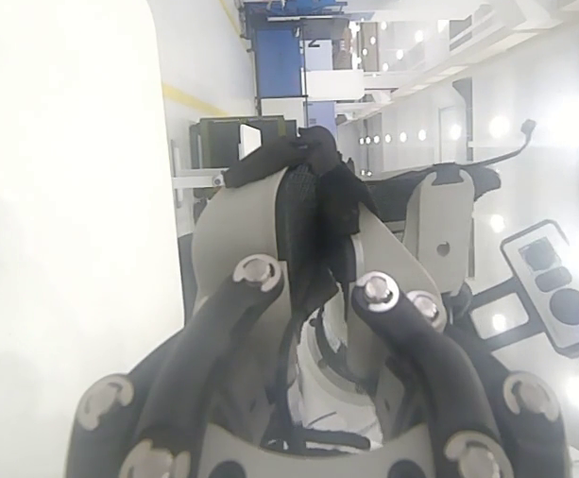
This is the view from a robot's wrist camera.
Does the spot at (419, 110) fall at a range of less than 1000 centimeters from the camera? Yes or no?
Yes

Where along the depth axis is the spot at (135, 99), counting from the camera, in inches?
About 24.5 inches

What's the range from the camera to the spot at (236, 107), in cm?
About 516.0 centimeters

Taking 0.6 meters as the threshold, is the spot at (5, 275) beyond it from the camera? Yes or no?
No

